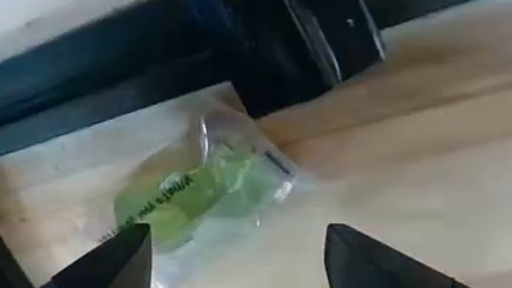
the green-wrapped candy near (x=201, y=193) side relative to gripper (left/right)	left
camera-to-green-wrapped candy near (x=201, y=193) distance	11.7 cm
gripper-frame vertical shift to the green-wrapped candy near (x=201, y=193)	up 0.9 cm
